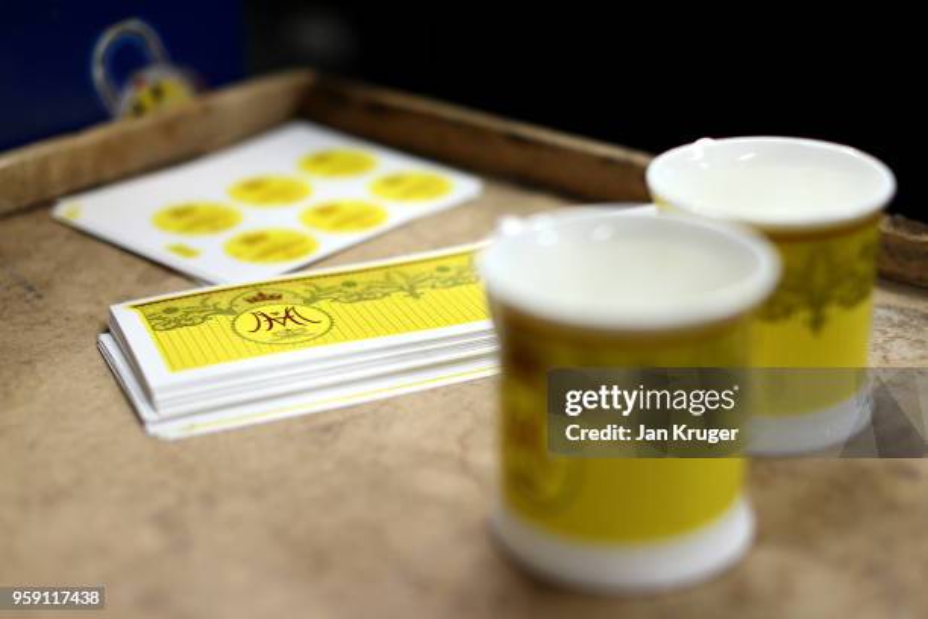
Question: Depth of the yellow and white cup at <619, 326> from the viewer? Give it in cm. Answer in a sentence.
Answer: The distance between the lens and the yellow and white cup at <619, 326> is 49.5 centimeters.

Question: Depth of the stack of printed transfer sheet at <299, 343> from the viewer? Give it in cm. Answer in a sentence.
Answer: The distance between the lens and the stack of printed transfer sheet at <299, 343> is 63.8 centimeters.

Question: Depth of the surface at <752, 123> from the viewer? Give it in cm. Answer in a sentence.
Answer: The distance between the lens and the surface at <752, 123> is 82.0 centimeters.

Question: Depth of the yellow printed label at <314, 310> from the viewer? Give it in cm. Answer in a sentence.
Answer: The distance between the lens and the yellow printed label at <314, 310> is 66.7 centimeters.

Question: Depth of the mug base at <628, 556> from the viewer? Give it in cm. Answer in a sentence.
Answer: The distance between the lens and the mug base at <628, 556> is 51.8 centimeters.

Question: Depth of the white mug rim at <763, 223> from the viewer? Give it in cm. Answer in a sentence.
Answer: The distance between the lens and the white mug rim at <763, 223> is 55.0 centimeters.

